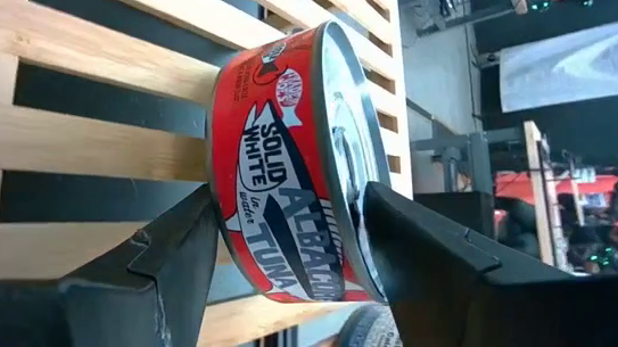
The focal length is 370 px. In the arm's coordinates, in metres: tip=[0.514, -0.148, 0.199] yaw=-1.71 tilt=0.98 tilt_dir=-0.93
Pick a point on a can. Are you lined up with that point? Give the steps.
Can: at (295, 143)
Where the gripper would land if lowered vertically: (300, 202)
Error right in the picture ≈ -0.020 m
Error up in the picture ≈ 0.011 m
Picture right, in the arm's axes = (cos(yaw), sin(yaw)) = (cos(-1.71), sin(-1.71)) = (-0.139, -0.990)
Picture up, in the arm's axes = (-sin(yaw), cos(yaw)) = (0.990, -0.139)
Move = error right × picture right + error up × picture up = -0.020 × (-0.139, -0.990) + 0.011 × (0.990, -0.139) = (0.014, 0.018) m
Target = tip + move = (0.514, -0.148) + (0.014, 0.018) = (0.528, -0.130) m
Distance to move = √(0.014² + 0.018²) = 0.023 m
Lined up (within 0.02 m)? 0.023 ≥ 0.02, so no
